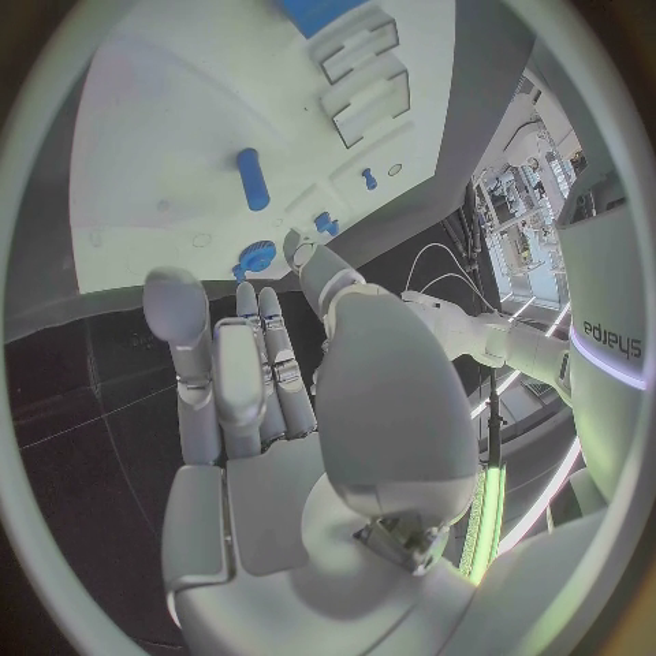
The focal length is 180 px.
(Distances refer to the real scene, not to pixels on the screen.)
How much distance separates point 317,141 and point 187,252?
18.1 cm

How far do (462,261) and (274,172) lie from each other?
0.770 meters

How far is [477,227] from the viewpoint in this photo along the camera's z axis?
0.524 meters

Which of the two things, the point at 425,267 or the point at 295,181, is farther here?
the point at 425,267

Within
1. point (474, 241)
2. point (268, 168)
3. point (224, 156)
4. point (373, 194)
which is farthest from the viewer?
point (474, 241)

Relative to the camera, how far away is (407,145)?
17.3cm

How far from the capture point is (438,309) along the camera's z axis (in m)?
0.327

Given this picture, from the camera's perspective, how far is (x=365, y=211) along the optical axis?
0.312 metres

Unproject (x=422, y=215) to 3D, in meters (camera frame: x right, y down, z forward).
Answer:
(0.300, -0.266, 0.459)

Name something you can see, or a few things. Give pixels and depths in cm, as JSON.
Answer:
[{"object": "short peg", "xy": [252, 179], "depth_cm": 11.1}]

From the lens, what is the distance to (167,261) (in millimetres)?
176

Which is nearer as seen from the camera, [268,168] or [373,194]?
[268,168]

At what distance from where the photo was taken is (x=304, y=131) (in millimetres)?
124

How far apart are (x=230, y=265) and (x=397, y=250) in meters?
0.652

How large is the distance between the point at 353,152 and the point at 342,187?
2.12 inches

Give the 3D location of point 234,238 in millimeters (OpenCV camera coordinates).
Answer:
(-115, -95, 218)

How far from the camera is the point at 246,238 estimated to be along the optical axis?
233mm

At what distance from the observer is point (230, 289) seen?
34.8 cm
